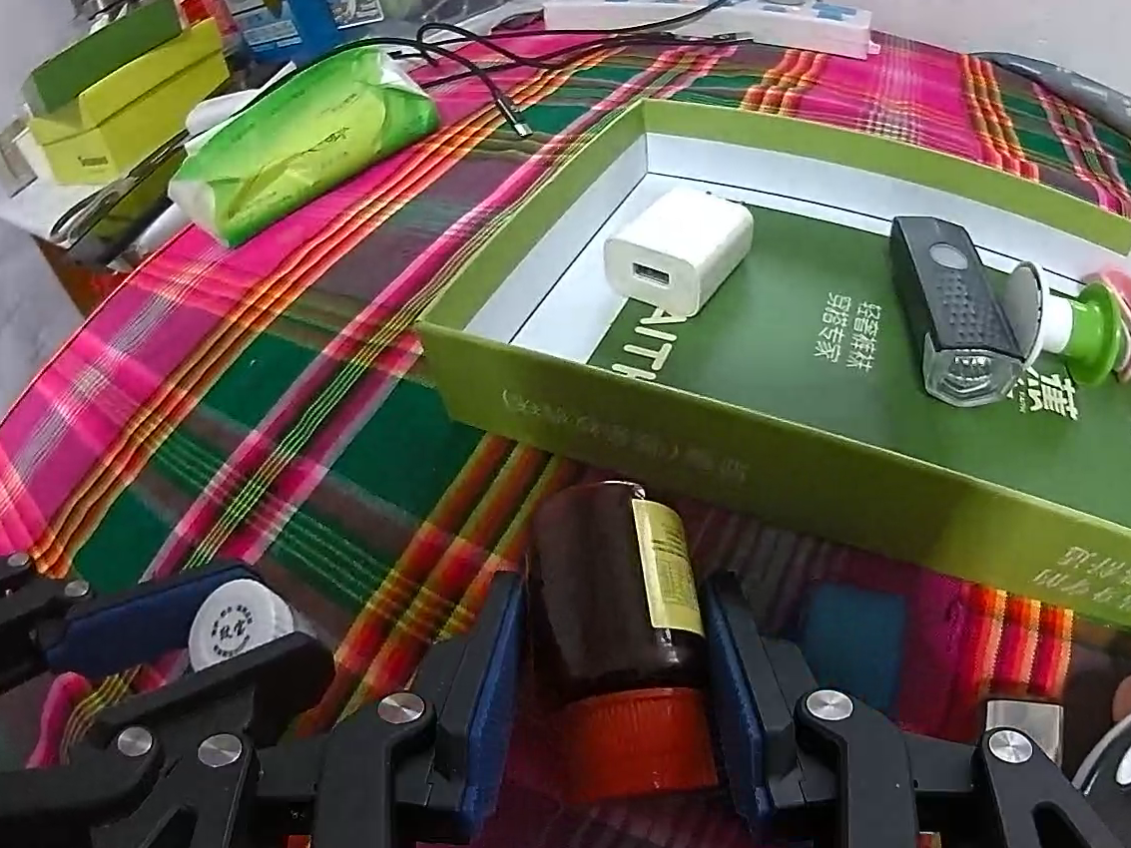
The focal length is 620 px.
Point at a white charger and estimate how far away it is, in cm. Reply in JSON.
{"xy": [670, 259], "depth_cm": 16.7}
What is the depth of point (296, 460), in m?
0.16
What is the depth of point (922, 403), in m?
0.15
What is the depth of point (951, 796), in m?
0.06
